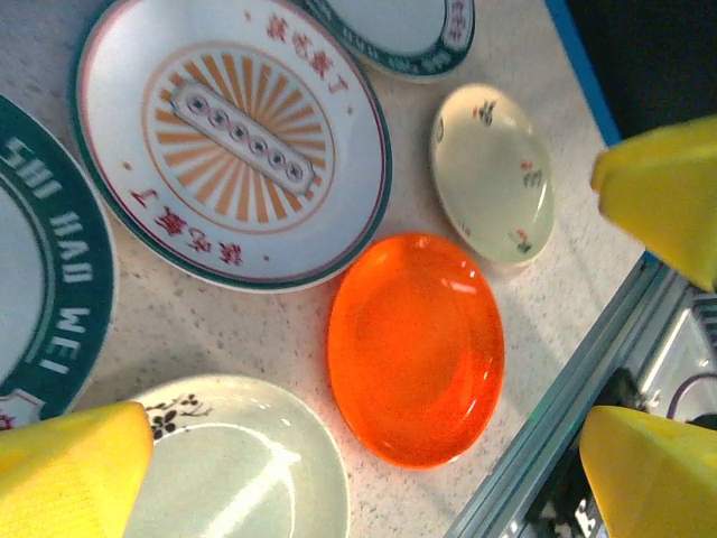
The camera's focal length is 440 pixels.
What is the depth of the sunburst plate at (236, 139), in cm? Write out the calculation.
Physical size ≈ 17.6 cm
Edges: (80, 145), (389, 145)
Size in the image = 389 − 80 = 309 px
Distance = focal length × physical size / size in the image = 440 × 17.6 / 309 = 25.1 cm
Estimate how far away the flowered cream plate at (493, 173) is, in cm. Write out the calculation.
Physical size ≈ 15.2 cm
Edges: (477, 83), (508, 267)
Size in the image = √((508 − 477)² + (267 − 83)²) = 187 px
Distance = focal length × physical size / size in the image = 440 × 15.2 / 187 = 35.8 cm
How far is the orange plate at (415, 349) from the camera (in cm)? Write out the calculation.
Physical size ≈ 14.9 cm
Edges: (415, 233), (415, 469)
Size in the image = 469 − 233 = 236 px
Distance = focal length × physical size / size in the image = 440 × 14.9 / 236 = 27.8 cm
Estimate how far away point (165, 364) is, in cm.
21.3
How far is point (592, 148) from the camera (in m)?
0.48
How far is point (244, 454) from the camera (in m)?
0.23
